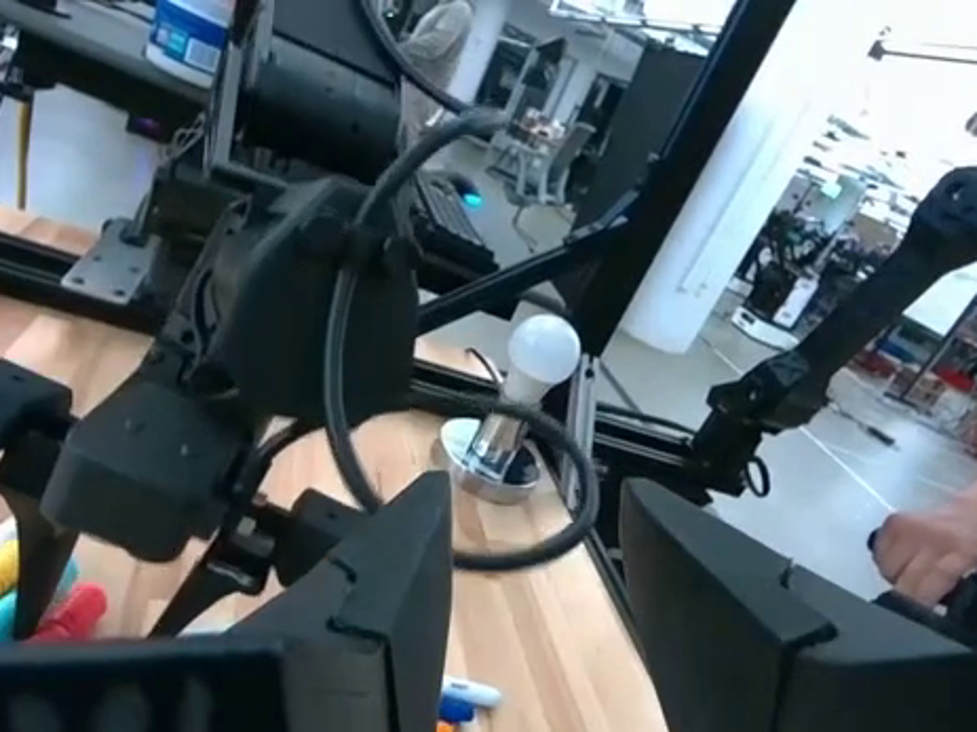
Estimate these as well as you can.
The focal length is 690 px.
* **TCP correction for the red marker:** 19.5 cm to the left, 14.8 cm down.
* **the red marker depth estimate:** 30.3 cm.
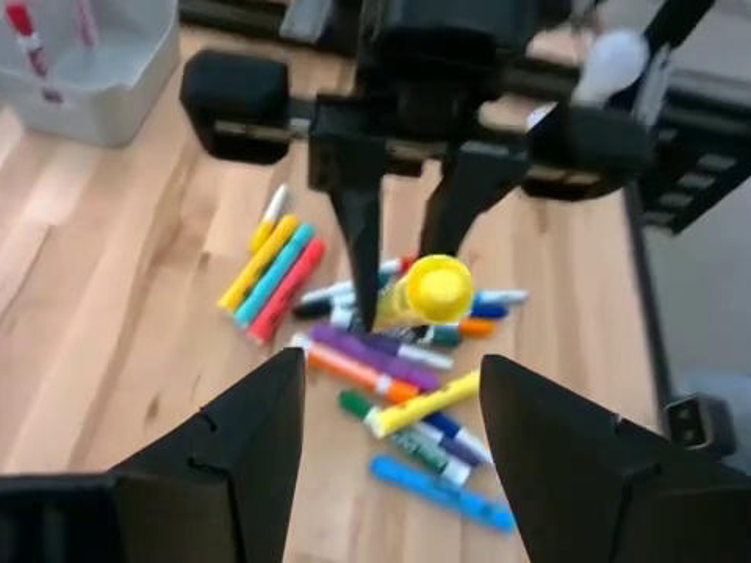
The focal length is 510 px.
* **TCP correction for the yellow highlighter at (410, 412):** 3.7 cm to the right, 17.7 cm down.
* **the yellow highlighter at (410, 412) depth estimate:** 40.5 cm.
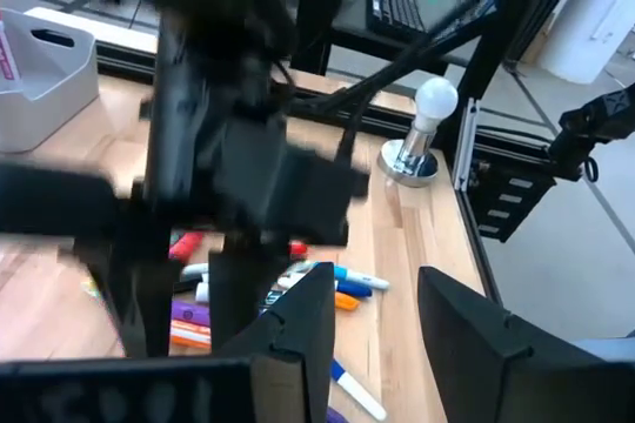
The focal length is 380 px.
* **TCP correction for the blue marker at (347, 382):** 1.0 cm to the left, 19.9 cm down.
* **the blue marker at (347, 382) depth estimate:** 33.6 cm.
